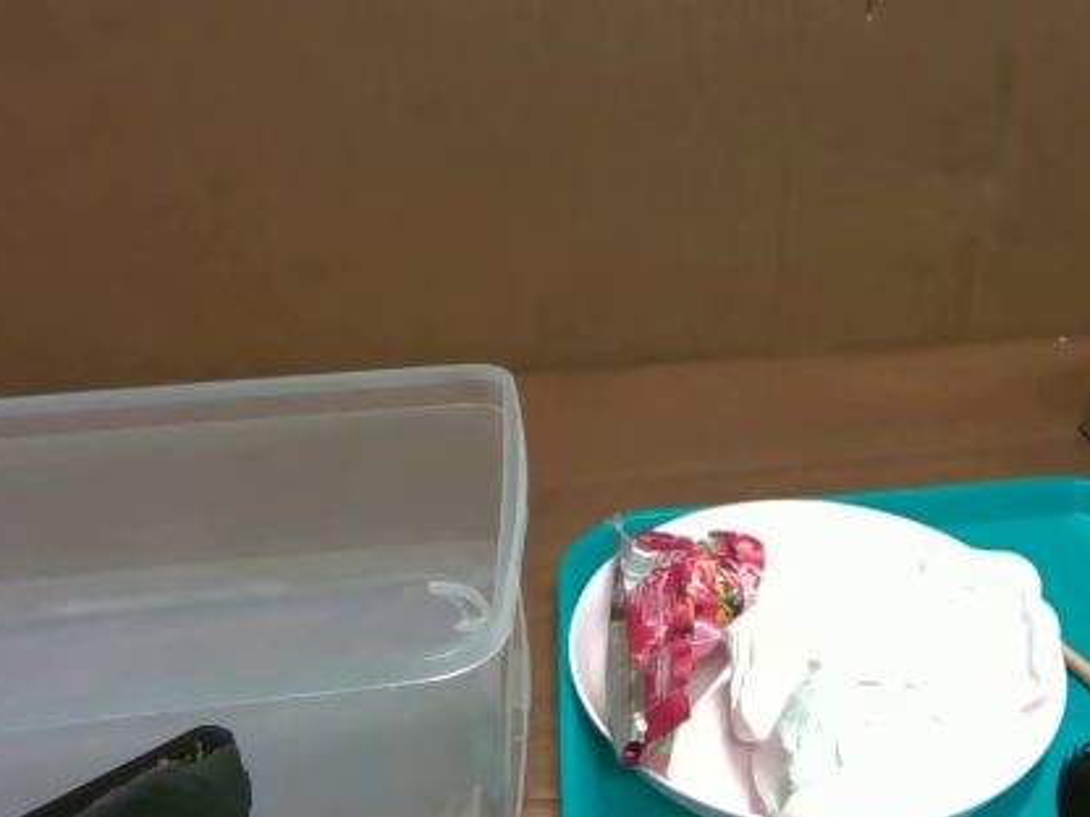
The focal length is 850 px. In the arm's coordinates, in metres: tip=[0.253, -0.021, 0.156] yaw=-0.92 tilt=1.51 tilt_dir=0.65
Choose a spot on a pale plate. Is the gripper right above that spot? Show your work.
Pale plate: at (808, 527)
Where the gripper would land: below the picture
Error right in the picture ~ 0.069 m
Error up in the picture ~ 0.268 m
Picture right, in the arm's axes = (cos(yaw), sin(yaw)) = (cos(-0.92), sin(-0.92)) = (0.606, -0.796)
Picture up, in the arm's axes = (-sin(yaw), cos(yaw)) = (0.796, 0.606)
Move = error right * picture right + error up * picture up = 0.069 * (0.606, -0.796) + 0.268 * (0.796, 0.606) = (0.255, 0.107) m
Target = tip + move = (0.253, -0.021) + (0.255, 0.107) = (0.508, 0.086) m
Distance to move = sqrt(0.255**2 + 0.107**2) = 0.277 m
Lined up (within 0.02 m)? 0.277 >= 0.02, so no
